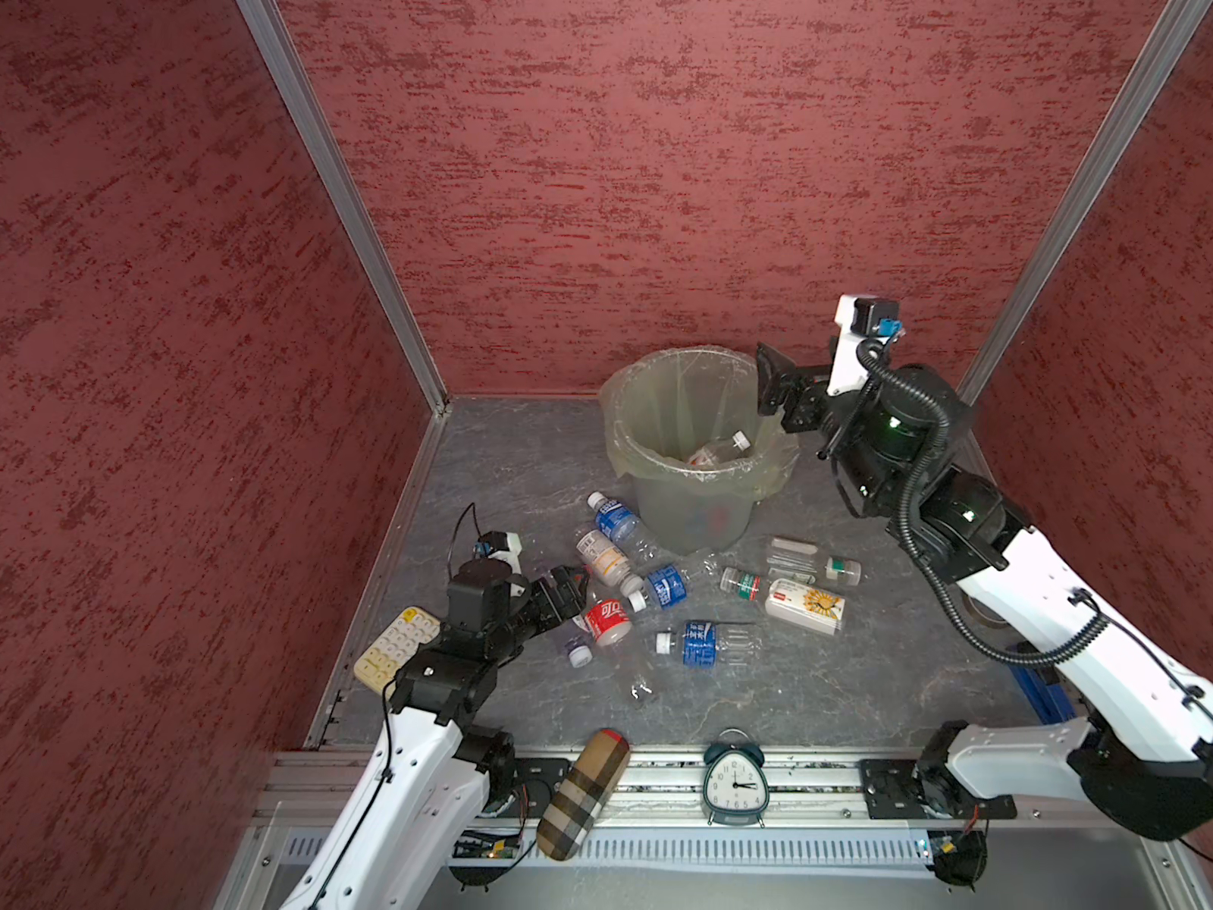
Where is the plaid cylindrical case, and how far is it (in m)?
(575, 806), 0.713 m
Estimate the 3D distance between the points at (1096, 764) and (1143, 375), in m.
0.603
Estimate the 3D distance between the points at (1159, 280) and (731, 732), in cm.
87.9
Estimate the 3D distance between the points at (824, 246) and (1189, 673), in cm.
78.3
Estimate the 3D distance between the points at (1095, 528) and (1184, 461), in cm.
18.8
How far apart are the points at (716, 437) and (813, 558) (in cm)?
28.3
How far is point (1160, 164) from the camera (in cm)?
76.4
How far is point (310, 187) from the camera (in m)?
0.846
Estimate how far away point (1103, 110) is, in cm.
81.1
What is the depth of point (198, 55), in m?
0.644
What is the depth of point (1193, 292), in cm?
71.3
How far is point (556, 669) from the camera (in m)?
0.870
